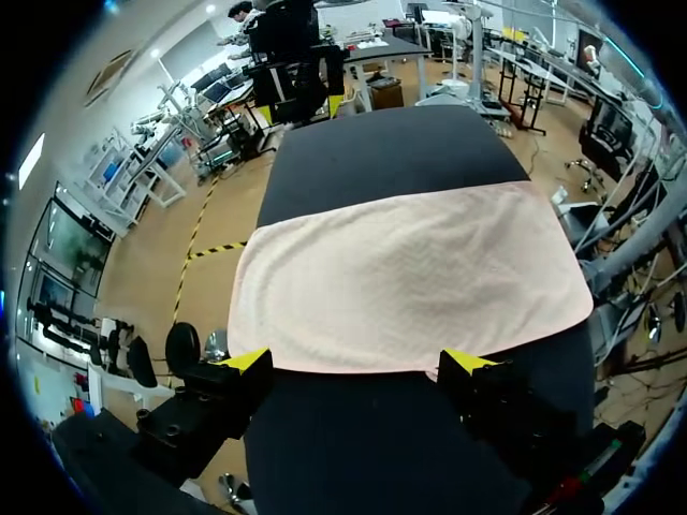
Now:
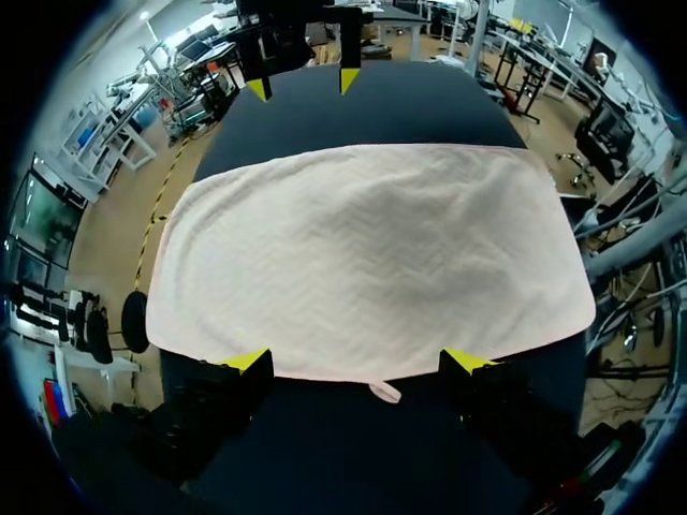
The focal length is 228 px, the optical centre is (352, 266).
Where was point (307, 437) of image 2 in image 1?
[377, 421]
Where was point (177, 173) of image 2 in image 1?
[210, 211]
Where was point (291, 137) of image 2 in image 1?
[342, 190]
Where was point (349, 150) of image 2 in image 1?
[392, 201]
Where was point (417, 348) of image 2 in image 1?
[455, 344]
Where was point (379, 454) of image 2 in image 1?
[433, 428]
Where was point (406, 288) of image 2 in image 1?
[445, 302]
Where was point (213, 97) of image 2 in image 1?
[237, 137]
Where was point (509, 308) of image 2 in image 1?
[520, 310]
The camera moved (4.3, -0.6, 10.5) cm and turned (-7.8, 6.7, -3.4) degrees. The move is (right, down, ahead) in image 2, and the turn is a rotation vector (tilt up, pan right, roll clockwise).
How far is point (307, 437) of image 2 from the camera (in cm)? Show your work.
In image 1: (377, 421)
Lens distortion: too large to triangulate
Depth ~ 20.6 cm
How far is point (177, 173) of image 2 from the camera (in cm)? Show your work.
In image 1: (210, 211)
Lens distortion: too large to triangulate
Depth ~ 138.2 cm
